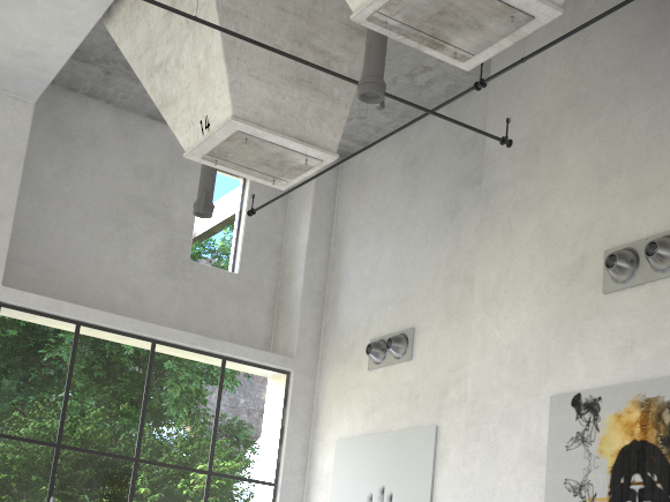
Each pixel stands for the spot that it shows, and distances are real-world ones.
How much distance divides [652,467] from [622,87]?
4081 millimetres

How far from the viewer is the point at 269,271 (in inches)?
652

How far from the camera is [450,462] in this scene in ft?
40.5

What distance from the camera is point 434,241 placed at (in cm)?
1397

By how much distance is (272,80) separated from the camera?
33.0ft

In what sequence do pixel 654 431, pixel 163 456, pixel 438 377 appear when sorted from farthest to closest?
pixel 163 456, pixel 438 377, pixel 654 431

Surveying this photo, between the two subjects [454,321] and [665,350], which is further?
[454,321]

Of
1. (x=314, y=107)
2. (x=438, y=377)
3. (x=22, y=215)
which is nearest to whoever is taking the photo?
(x=314, y=107)

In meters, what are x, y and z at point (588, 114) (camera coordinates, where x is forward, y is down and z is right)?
(11.34, -1.44, 2.72)

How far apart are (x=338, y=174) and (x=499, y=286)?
18.3ft

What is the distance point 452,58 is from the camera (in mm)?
8597

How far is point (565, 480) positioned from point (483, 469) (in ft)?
4.20

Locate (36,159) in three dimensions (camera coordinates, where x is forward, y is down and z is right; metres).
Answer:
(14.86, -1.33, -4.38)

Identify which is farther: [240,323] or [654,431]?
[240,323]

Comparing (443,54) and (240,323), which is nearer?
(443,54)

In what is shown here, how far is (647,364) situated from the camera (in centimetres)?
962

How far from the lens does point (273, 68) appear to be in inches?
397

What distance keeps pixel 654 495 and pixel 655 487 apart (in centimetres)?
7

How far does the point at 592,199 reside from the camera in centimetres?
1091

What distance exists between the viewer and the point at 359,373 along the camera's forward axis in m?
14.7

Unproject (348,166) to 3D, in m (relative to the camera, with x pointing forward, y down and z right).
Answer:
(16.62, -1.33, 0.21)

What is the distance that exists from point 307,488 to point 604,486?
20.8 feet

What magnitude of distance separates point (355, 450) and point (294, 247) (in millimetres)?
3828
